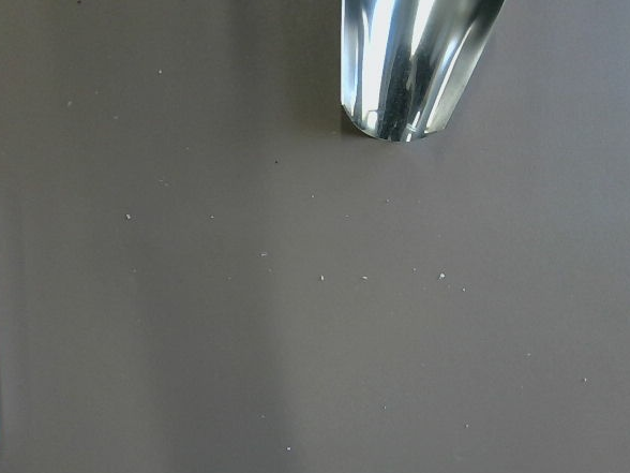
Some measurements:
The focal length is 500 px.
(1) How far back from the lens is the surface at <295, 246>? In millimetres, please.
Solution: about 337 millimetres
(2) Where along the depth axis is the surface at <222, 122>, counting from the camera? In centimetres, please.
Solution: about 33.3 centimetres
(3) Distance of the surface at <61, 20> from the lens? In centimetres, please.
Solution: about 33.1 centimetres
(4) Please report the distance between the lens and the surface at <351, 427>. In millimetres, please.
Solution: about 344 millimetres
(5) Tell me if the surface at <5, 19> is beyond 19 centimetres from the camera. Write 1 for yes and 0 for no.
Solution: 1
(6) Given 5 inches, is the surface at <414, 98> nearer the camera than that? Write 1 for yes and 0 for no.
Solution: 0
